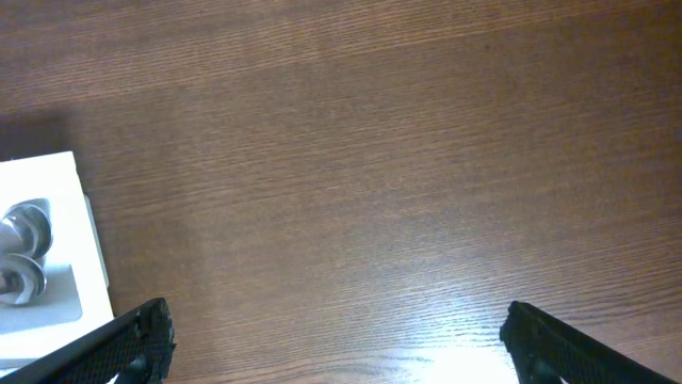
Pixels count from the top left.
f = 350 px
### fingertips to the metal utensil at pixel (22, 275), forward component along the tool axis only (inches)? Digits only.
5.0

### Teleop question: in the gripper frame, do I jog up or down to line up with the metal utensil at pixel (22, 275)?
down

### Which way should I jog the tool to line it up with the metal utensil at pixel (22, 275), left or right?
left

